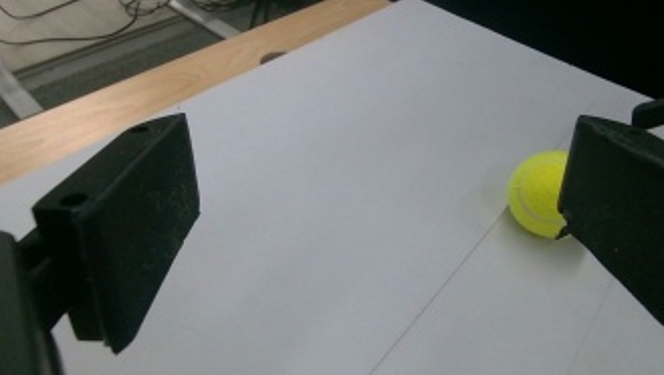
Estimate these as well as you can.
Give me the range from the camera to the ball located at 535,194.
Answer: About 31.0 centimeters
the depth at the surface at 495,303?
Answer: About 30.0 centimeters
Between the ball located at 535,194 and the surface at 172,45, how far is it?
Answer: About 181.1 centimeters
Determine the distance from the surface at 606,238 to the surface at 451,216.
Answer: About 27.0 centimeters
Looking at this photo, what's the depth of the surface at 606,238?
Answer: About 8.7 centimeters
